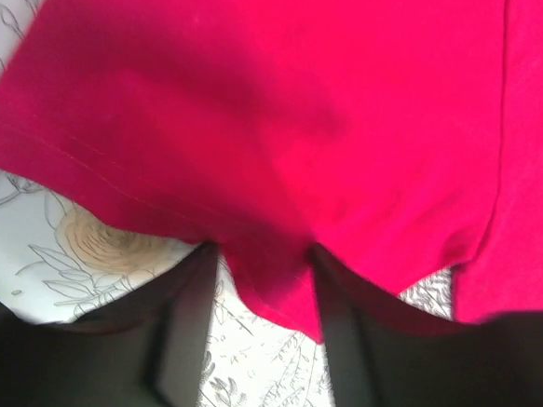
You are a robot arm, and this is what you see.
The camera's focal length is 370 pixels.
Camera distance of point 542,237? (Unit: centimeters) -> 20 centimeters
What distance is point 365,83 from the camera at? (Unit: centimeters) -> 13 centimeters
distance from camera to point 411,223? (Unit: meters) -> 0.17 meters
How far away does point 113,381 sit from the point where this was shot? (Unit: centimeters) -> 6 centimeters
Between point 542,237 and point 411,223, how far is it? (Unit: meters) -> 0.09 meters
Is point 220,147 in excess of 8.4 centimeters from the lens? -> yes
